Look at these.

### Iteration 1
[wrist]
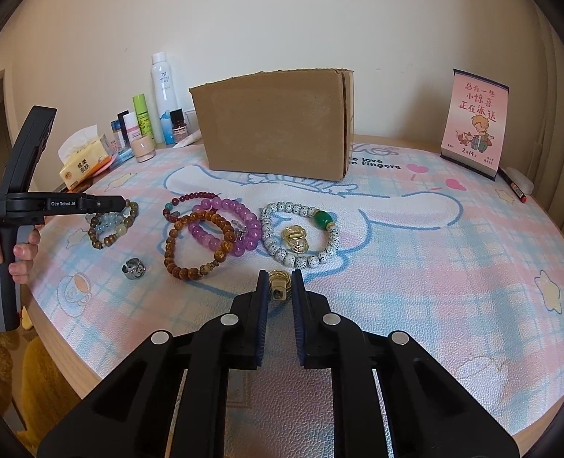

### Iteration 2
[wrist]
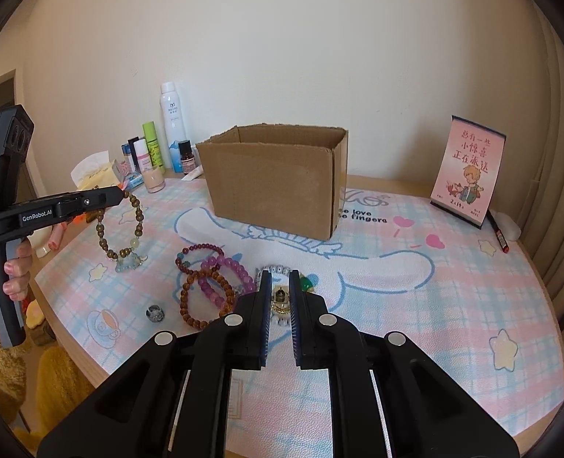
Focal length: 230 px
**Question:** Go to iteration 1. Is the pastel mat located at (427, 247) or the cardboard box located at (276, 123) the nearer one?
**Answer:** I'd say the pastel mat.

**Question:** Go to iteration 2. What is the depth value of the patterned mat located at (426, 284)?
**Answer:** Roughly 199 mm from the viewpoint.

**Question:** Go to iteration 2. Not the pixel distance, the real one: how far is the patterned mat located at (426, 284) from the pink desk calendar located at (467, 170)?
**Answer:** About 204 mm apart.

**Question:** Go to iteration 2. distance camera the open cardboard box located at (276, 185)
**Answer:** That's 249 mm.

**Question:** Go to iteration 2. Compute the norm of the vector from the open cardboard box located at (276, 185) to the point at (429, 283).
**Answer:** Estimated: 202 mm.

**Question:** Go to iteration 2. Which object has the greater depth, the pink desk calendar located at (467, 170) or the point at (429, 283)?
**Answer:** The pink desk calendar located at (467, 170) is further.

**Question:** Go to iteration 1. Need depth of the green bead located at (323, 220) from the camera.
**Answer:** Maybe 169 mm.

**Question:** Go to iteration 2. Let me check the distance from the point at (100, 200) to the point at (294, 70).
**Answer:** I'd say 409 mm.

